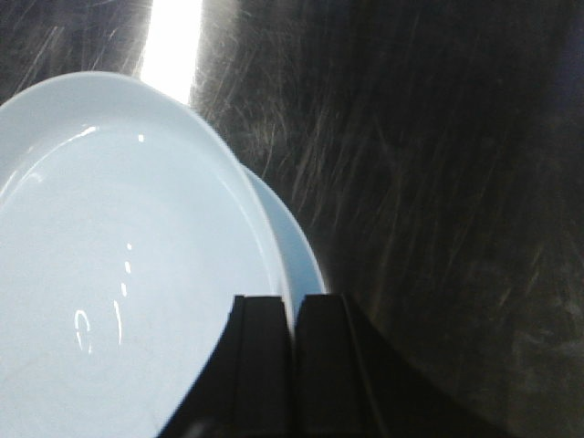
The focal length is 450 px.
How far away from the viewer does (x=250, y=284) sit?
0.14 metres

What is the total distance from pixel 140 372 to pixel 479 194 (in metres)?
0.15

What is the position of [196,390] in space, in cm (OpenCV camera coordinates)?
(-1.6, 3.2, 7.8)

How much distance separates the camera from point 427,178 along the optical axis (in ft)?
0.68

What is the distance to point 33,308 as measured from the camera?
0.533ft

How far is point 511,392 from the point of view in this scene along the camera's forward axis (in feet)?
0.59

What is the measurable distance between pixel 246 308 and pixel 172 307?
0.191 feet

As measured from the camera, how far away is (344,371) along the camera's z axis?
82 millimetres

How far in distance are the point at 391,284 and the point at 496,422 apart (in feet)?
0.22

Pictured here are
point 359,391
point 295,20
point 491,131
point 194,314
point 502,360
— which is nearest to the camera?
point 359,391

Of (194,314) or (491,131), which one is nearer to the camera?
(194,314)

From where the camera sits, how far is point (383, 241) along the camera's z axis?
203 mm

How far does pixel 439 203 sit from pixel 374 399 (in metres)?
0.14

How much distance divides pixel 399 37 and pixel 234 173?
5.21 inches

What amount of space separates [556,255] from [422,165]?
6.6 centimetres

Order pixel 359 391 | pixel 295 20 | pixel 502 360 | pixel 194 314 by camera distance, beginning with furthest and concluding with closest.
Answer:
pixel 295 20 > pixel 502 360 > pixel 194 314 > pixel 359 391

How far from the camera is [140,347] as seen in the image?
15.2cm

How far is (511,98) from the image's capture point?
0.694 feet

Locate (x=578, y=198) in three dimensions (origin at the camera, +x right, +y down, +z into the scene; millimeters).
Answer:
(123, -2, 194)

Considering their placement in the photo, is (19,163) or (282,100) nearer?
(19,163)

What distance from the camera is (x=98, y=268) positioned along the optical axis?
0.16m

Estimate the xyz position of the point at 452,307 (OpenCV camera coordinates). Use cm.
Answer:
(6.7, 4.4, 19.1)

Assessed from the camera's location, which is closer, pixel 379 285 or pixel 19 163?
pixel 19 163
